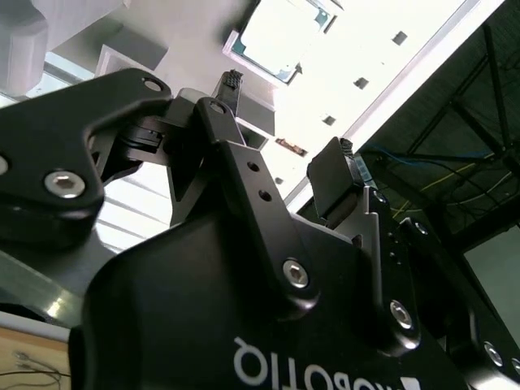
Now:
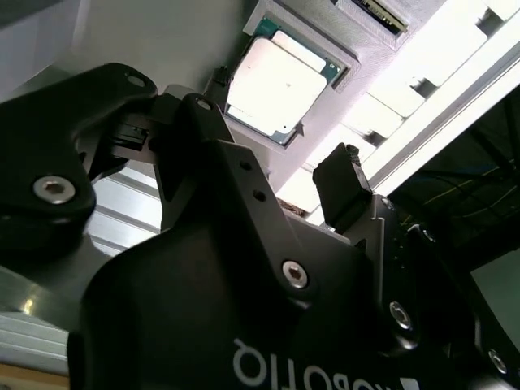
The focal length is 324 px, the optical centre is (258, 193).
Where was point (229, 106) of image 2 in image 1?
[244, 47]
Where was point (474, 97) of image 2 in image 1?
[436, 42]
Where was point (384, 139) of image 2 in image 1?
[368, 82]
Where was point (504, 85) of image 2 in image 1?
[459, 31]
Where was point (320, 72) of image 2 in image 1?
[314, 19]
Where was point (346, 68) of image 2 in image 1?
[334, 16]
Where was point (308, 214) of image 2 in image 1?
[306, 153]
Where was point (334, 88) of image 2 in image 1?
[325, 33]
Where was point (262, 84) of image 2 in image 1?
[269, 29]
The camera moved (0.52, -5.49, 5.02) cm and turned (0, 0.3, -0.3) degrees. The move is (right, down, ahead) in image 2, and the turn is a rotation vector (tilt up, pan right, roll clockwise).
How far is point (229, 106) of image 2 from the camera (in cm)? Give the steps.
Match in image 1: (244, 47)
Lens distortion: small
Without the rotation = (244, 47) rotated by (0, -0.3, 0.3) degrees = (243, 47)
Shift in y = 47 - 106 = -59 px
Pixels from centre = 47 - 193 = -146 px
Depth = (focal length * move down - pixels from centre * move ahead) / shift = (324 * (-5.49) - (-146) * 5.02) / (-59) = (-1778.76 - (-732.92)) / (-59) = -1045.84 / (-59) = 17.7 cm
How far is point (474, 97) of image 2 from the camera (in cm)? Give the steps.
Match in image 1: (436, 42)
Lens distortion: small
Without the rotation = (436, 42) rotated by (0, -0.3, 0.3) degrees = (435, 43)
Shift in y = 43 - 97 = -54 px
Pixels from centre = 43 - 193 = -150 px
Depth = (focal length * move down - pixels from centre * move ahead) / shift = (324 * (-5.49) - (-150) * 5.02) / (-54) = (-1778.76 - (-753)) / (-54) = -1025.76 / (-54) = 19.0 cm
